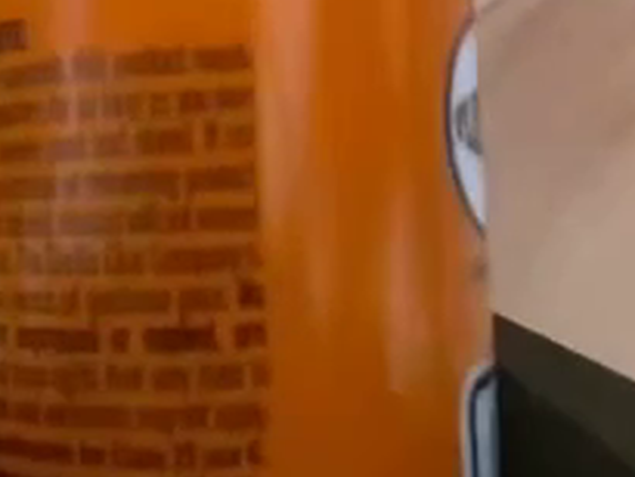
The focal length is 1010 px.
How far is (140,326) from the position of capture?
0.065 m

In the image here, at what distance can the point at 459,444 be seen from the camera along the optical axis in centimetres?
7.4

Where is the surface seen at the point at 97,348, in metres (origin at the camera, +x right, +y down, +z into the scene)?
(-0.015, 0.007, 0.066)

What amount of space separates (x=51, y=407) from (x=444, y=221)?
0.030m

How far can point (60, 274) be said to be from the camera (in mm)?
66

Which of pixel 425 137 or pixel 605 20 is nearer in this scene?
pixel 425 137

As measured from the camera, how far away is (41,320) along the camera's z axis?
6.7 cm

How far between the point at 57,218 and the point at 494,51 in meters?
0.069

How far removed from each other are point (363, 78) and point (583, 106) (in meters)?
0.062

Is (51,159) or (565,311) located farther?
(565,311)

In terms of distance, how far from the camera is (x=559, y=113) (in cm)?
12.3

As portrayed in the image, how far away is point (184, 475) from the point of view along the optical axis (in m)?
0.066

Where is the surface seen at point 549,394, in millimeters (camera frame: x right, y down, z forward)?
(17, 12, 84)

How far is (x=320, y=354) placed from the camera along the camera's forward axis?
67 millimetres

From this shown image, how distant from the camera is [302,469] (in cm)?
6.7

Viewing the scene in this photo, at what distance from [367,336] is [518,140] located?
59 millimetres

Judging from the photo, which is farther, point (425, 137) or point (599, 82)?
point (599, 82)

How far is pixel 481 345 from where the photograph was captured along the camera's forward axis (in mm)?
77

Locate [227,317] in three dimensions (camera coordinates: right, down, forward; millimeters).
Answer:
(-6, 5, 66)

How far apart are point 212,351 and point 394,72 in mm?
23
